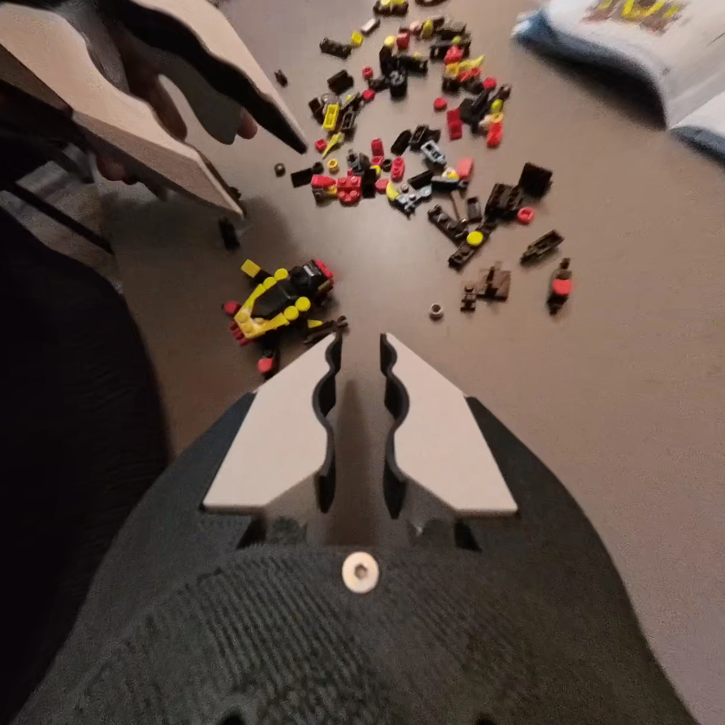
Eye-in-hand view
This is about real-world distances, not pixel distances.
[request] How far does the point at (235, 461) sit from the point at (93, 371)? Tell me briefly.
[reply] Close to 169 mm.
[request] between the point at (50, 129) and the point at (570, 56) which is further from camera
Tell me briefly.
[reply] The point at (570, 56) sits farther back.
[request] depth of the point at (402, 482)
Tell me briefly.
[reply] 71 mm.
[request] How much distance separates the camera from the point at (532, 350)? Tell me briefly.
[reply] Roughly 154 mm.
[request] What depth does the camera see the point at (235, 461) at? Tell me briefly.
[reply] Looks like 73 mm.
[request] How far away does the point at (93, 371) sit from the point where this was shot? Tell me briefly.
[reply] Somewhere near 180 mm.
